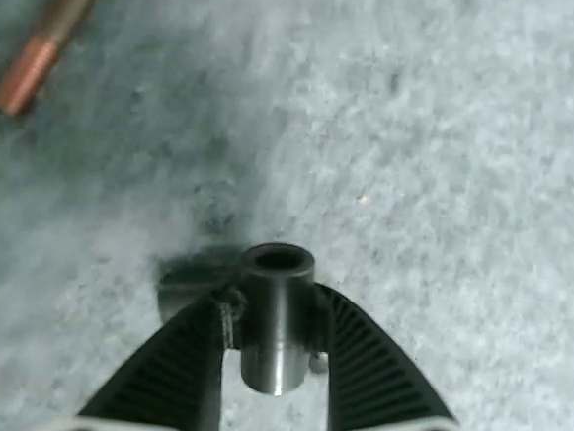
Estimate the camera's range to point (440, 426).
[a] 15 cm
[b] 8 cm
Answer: b
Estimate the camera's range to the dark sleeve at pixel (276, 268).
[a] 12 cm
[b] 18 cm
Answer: a
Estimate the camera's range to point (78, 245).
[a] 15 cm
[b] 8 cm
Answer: a
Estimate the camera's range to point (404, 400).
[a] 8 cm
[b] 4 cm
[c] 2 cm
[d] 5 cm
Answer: a
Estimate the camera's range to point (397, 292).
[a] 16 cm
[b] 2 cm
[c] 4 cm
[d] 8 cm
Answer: a
